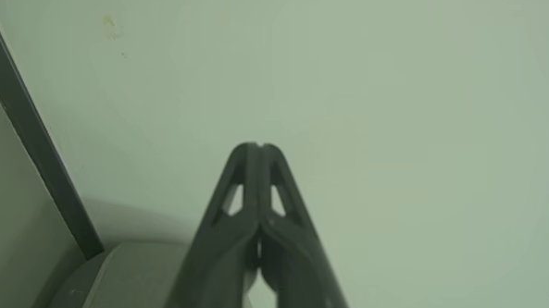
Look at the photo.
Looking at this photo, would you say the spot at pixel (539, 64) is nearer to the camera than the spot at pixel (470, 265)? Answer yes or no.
yes

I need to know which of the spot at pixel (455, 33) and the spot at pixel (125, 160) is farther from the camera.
the spot at pixel (125, 160)

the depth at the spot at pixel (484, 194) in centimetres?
65.6 centimeters

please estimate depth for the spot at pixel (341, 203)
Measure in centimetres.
69.6 centimeters

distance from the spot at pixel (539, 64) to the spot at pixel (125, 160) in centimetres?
56.6 centimeters

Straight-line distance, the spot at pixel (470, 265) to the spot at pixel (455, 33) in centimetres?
39.6 centimeters

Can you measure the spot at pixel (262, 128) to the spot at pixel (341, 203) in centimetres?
18.0 centimeters

